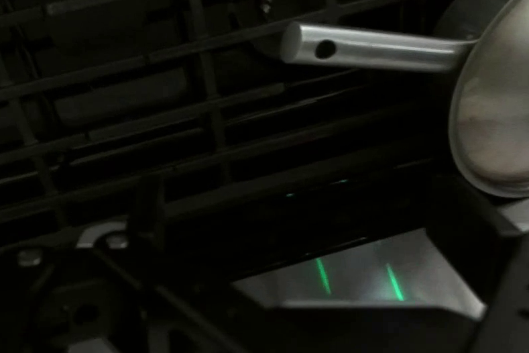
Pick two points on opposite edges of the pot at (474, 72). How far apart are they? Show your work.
True span ≈ 15.9 cm
Opposite edges: (455, 0), (508, 197)
Apparent span = √((508 - 455)² + (197 - 0)²) = 204 px
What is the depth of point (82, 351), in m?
0.368
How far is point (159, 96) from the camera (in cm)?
39.7
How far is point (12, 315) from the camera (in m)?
0.091
